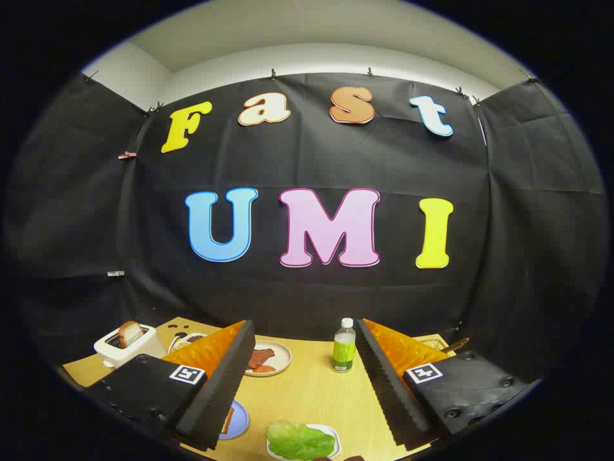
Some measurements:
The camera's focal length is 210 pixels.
[request] Depth ordering question: point (332, 388) in front of point (259, 106) relative to the camera?
[reply] Yes.
[request] Distance, point (211, 162) to point (275, 381)?
[reply] 942 mm.
[request] Next: point (275, 381) or point (263, 324), which is closer to the camera?
[reply] Point (275, 381).
